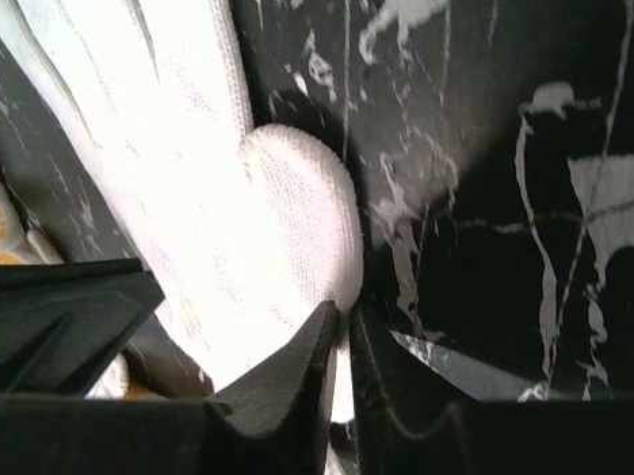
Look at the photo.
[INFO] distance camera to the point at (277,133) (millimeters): 121
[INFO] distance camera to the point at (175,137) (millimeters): 150
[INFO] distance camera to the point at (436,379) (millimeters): 87
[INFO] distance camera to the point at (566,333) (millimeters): 106
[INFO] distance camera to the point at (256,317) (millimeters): 177
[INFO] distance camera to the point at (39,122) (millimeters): 225
